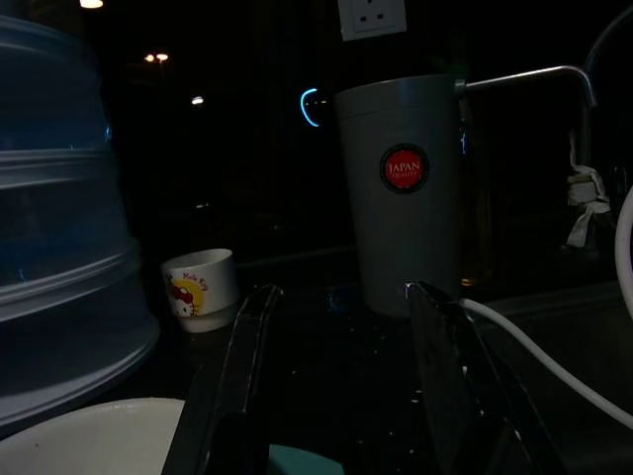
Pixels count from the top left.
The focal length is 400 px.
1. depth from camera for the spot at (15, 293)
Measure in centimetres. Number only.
32.4
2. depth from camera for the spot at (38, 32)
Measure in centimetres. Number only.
32.8
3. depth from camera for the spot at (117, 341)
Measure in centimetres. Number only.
42.1
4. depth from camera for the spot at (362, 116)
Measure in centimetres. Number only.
39.2
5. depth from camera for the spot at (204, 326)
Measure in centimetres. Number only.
47.2
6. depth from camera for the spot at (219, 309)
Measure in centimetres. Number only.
47.1
